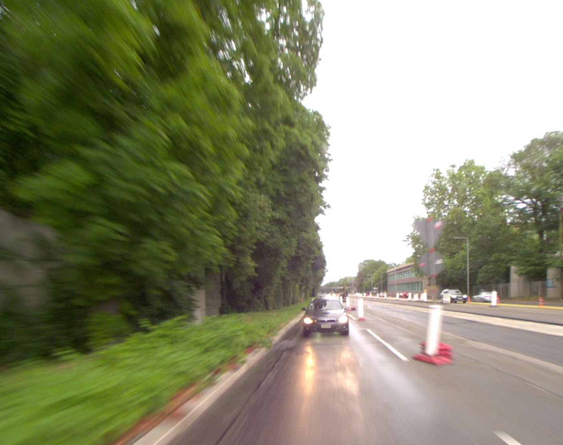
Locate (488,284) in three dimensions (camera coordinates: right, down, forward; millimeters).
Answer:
(34295, 9961, 55766)

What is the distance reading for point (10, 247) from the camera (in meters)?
11.4

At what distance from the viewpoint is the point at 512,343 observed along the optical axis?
1024 cm

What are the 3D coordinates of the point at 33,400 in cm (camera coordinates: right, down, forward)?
(-307, 223, 454)

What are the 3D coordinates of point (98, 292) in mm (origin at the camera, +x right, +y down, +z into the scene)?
(-4543, 1837, 9564)

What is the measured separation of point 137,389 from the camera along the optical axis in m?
4.60

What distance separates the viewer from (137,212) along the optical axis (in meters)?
8.33

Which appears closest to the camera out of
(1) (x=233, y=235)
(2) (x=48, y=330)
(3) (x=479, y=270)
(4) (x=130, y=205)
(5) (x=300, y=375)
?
(5) (x=300, y=375)

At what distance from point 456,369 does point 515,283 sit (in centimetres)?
5230

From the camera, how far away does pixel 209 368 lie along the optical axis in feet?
20.8

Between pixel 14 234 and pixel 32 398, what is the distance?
7790 millimetres

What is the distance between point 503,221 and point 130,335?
62.2m

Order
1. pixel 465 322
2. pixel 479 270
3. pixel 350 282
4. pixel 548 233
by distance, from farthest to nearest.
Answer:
pixel 479 270 → pixel 548 233 → pixel 350 282 → pixel 465 322

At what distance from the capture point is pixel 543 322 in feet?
47.7

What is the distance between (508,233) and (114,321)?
220 ft

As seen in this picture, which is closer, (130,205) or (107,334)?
(130,205)

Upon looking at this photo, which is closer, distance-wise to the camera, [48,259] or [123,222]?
[123,222]

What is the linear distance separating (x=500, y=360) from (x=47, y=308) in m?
11.9

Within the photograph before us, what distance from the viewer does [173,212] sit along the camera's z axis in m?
8.64

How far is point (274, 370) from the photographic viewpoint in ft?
25.9

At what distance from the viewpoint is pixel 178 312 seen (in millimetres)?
13978

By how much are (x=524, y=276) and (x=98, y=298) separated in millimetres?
55276

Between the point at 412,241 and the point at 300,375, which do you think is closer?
the point at 300,375
